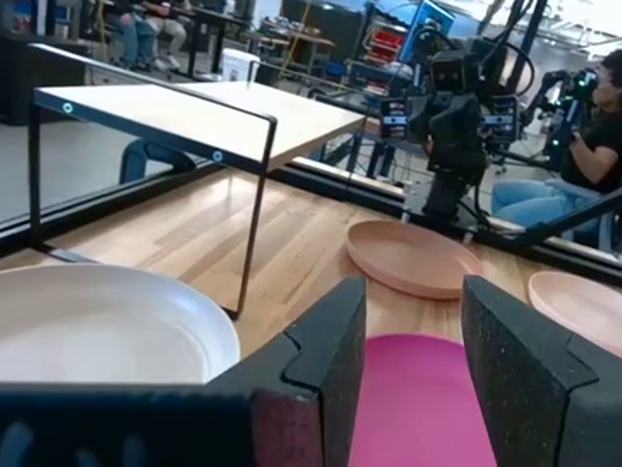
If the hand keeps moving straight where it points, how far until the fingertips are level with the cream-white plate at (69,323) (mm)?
about 187 mm

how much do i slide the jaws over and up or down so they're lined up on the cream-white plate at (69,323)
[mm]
237 mm left; 131 mm down

